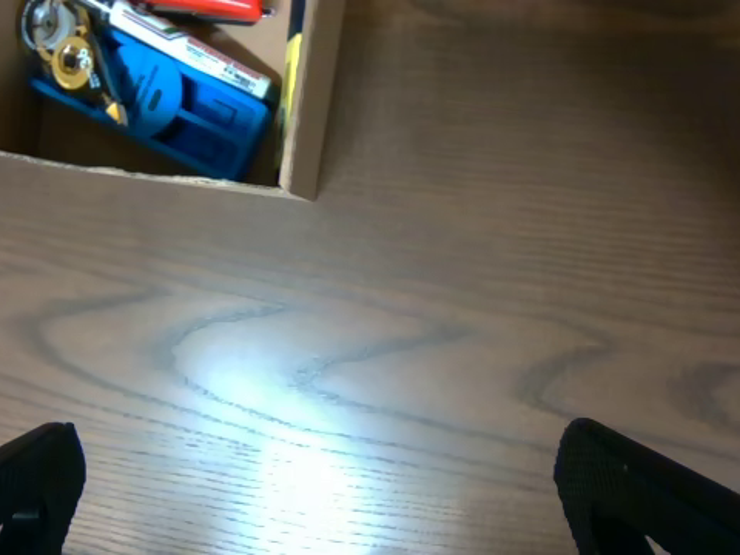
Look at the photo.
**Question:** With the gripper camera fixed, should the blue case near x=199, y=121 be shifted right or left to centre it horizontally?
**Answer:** right

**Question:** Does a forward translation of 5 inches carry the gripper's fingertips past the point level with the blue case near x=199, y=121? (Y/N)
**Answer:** N

